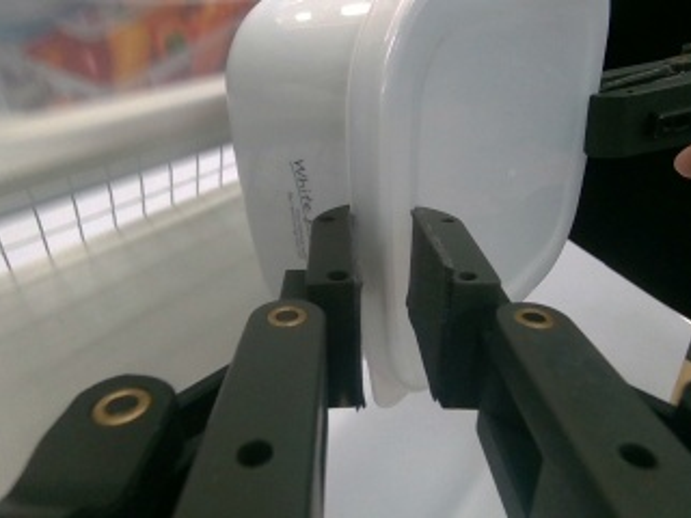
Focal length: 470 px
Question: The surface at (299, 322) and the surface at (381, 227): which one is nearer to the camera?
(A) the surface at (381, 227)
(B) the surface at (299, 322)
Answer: B

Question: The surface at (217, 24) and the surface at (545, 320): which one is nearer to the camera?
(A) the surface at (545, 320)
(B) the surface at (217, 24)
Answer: A

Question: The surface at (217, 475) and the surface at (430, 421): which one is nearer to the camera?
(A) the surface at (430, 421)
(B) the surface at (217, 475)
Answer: B

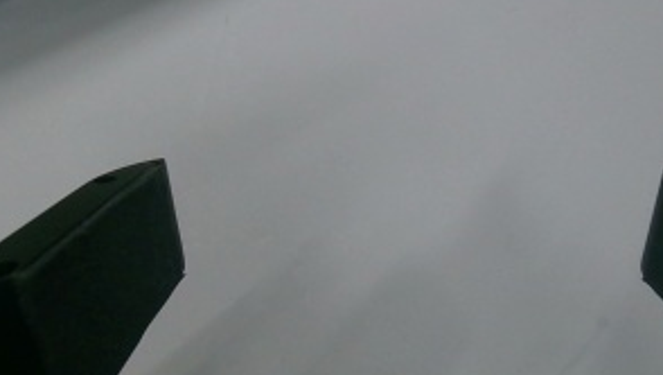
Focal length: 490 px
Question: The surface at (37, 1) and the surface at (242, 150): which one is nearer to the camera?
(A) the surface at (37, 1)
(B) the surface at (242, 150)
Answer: B

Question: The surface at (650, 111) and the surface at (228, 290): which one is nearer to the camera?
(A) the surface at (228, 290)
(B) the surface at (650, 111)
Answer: A

